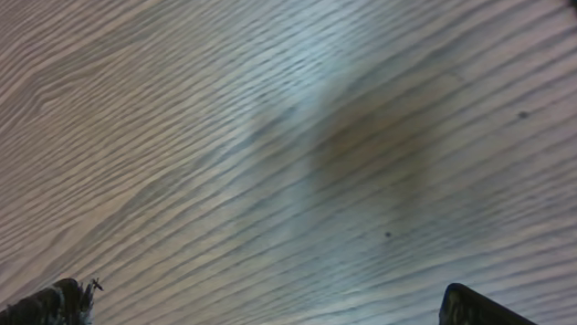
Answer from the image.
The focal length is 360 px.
(1) depth from camera for the point at (471, 165)
(in cm) Leave out the unit.
Solution: 20.3
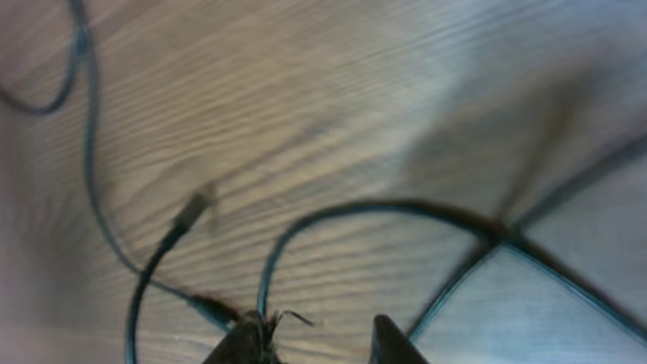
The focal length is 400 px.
(2) depth from camera for the point at (32, 119)
(in cm) Leave out the unit.
Solution: 30.1
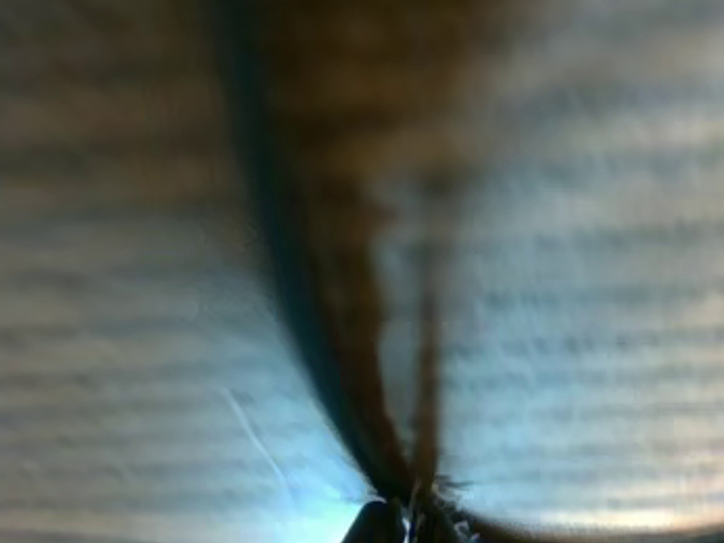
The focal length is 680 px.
(3) depth from camera for the point at (414, 473)
(in cm) Leave out the unit.
Solution: 9.0
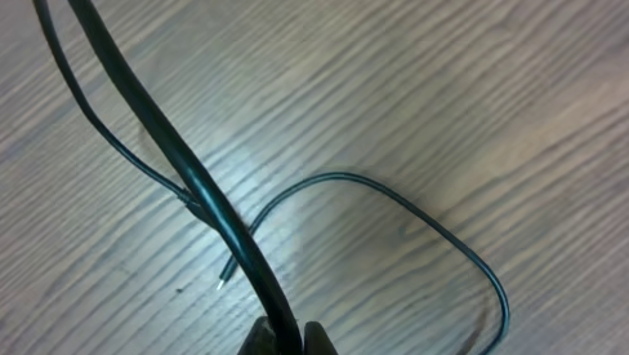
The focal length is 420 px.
(4) depth from camera for the point at (282, 140)
(in cm) Leave out the unit.
Solution: 27.7
